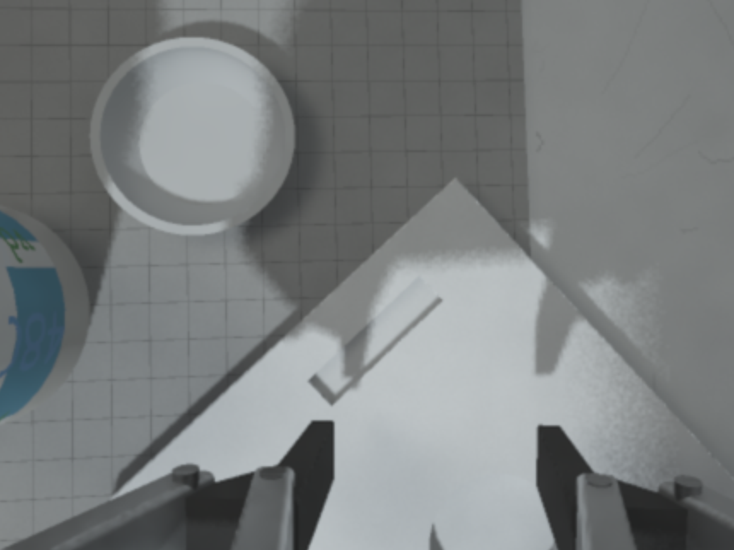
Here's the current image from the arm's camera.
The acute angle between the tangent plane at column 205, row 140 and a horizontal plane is 0 degrees.
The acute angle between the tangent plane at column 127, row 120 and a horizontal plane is 51 degrees.
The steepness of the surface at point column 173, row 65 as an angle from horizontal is 57 degrees.
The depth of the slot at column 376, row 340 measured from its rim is 0.4cm.
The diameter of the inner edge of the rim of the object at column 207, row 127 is 4.7cm.
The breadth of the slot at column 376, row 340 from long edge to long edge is 0.9cm.
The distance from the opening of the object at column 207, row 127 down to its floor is 1.0cm.
